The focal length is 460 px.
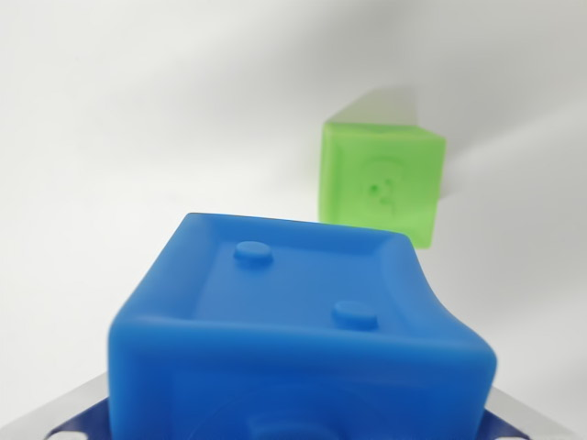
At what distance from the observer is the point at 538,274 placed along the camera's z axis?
288mm

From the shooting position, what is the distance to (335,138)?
0.213 meters

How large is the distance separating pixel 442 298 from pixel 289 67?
168 millimetres

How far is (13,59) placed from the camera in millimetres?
251

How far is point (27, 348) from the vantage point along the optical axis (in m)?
0.306

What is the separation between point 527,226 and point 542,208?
0.044 ft

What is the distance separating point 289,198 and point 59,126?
0.135 meters

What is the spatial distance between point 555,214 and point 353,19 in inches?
6.40

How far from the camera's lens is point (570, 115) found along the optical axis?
0.850 ft

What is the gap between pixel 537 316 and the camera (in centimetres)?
29.7

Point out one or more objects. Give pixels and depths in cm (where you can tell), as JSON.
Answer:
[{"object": "blue cube", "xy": [302, 331]}, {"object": "green cube", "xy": [383, 183], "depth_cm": 22.0}]

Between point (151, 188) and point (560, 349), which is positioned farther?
point (560, 349)

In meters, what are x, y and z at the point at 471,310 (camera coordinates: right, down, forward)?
(0.108, 0.056, 0.296)

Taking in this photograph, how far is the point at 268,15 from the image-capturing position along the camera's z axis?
0.245 m

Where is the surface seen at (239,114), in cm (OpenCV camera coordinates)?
(-3.4, -6.0, 26.0)

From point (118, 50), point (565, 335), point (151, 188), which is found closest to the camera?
point (118, 50)

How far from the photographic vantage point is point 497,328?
300 millimetres

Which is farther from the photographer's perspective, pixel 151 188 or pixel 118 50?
pixel 151 188
